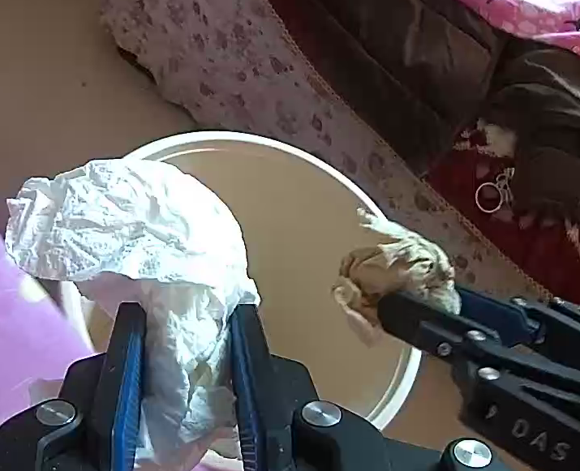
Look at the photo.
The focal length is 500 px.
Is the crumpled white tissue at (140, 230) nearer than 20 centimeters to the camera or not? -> yes
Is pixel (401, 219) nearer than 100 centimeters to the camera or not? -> yes
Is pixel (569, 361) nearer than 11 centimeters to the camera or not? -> no
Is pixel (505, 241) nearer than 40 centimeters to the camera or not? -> no
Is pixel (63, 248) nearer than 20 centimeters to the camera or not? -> yes
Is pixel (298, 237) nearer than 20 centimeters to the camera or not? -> no
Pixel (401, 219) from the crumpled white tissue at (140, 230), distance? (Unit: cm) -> 58.4 centimeters
